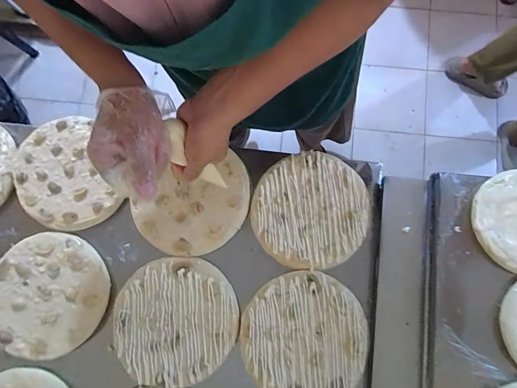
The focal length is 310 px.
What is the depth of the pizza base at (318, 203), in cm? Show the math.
Edges: (249, 210), (372, 210)
True size ≈ 21.0 cm
Apparent size = 372 - 249 = 123 px
Depth = focal length × true size / apparent size = 310 × 21.0 / 123 = 52.9 cm
